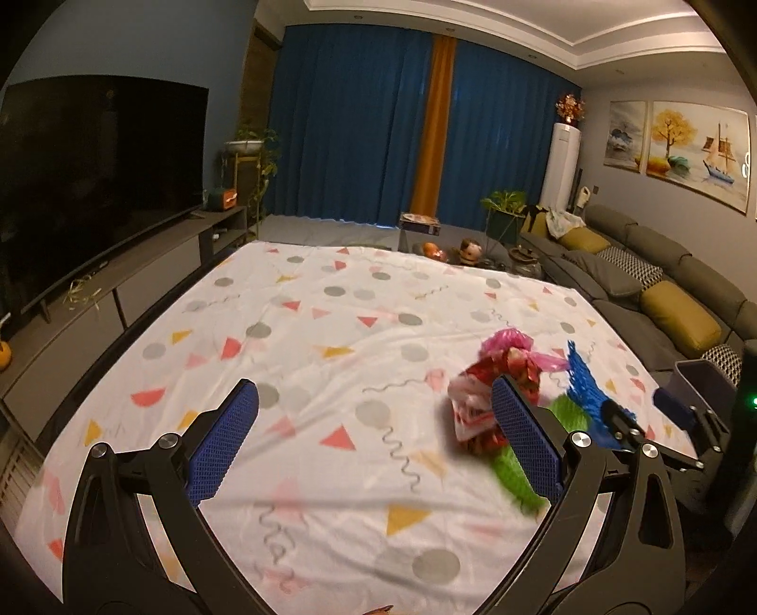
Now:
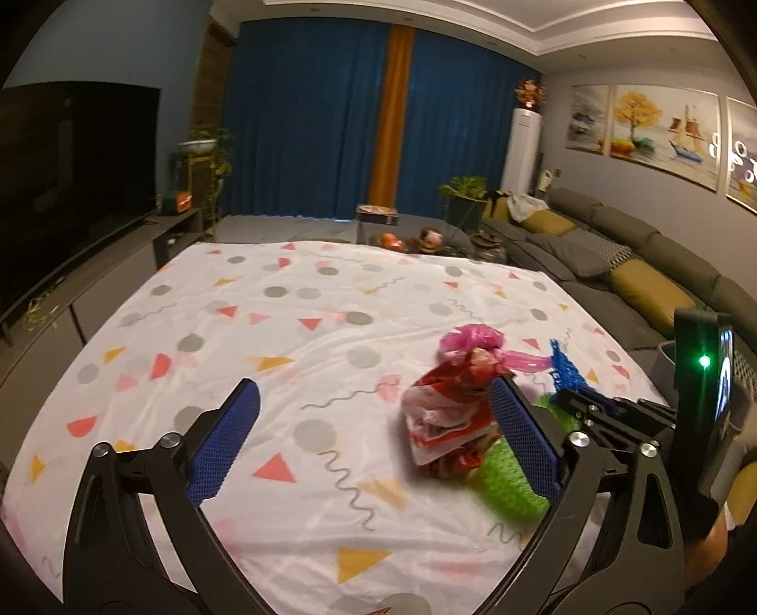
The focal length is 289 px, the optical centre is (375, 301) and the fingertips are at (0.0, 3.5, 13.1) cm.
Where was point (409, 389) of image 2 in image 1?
[454, 379]
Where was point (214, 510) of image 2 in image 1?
[283, 470]
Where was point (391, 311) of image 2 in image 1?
[437, 315]
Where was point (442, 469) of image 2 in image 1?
[478, 445]
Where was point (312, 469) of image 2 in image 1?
[370, 440]
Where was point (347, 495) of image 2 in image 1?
[398, 462]
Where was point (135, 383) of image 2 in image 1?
[205, 362]
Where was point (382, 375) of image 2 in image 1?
[430, 368]
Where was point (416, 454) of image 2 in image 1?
[458, 431]
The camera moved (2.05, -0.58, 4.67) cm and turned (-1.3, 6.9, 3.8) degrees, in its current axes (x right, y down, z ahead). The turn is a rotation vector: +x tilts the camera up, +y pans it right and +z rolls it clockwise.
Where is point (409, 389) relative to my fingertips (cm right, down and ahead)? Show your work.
In image 1: (454, 379)
Lens distortion: small
With the camera's turn undone = (454, 379) rotated by (1.3, -6.9, -3.8) degrees = (422, 366)
Shift in y = 366 - 389 = -23 px
Pixels from centre = 366 - 301 = 65 px
Depth = (focal length × move down - pixels from centre × move ahead) / shift = (289 × (-0.58) - 65 × 4.67) / (-23) = (-167.62 - 303.55) / (-23) = -471.17 / (-23) = 20.5 cm
Right of the camera ≈ 2.5 cm
Down from the camera ≈ 6.5 cm
From the fingertips = (right, down, depth) - fingertips = (2.5, 6.5, 20.5) - (0.0, 3.5, 13.1) = (2.5, 3.0, 7.4) cm
Would the fingertips close on that exact spot? no
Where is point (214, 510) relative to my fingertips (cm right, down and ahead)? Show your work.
In image 1: (283, 470)
Lens distortion: too large to triangulate
Depth ≈ 12.4 cm
Right of the camera ≈ -10.1 cm
Down from the camera ≈ 13.2 cm
From the fingertips = (right, down, depth) - fingertips = (-10.1, 13.2, 12.4) - (0.0, 3.5, 13.1) = (-10.1, 9.7, -0.7) cm
Would the fingertips close on that exact spot? no
